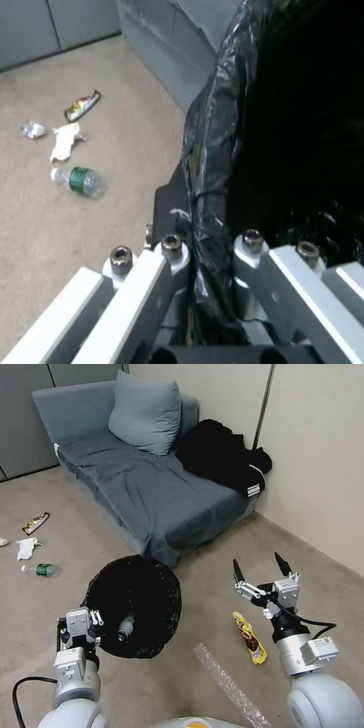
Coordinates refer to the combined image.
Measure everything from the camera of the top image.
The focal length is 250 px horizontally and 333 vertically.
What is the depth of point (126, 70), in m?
1.259
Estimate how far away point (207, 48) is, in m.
0.613
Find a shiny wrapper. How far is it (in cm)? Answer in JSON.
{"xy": [81, 105], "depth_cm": 106.0}
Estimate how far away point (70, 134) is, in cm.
90.8
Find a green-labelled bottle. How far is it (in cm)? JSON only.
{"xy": [77, 181], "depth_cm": 70.8}
